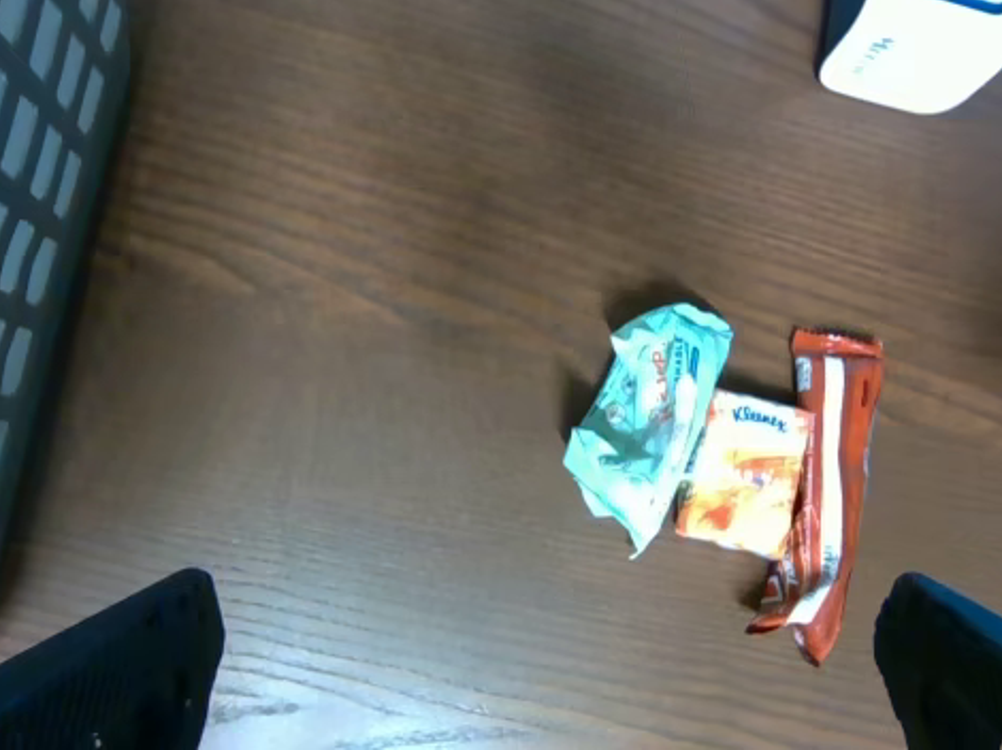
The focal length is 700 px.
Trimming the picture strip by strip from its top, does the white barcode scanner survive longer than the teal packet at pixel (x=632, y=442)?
no
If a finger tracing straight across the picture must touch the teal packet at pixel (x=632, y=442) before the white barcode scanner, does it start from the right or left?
left
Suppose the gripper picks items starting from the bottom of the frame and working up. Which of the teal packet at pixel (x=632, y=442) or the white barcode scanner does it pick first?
the teal packet
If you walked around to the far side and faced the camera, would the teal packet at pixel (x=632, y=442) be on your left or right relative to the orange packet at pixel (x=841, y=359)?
right
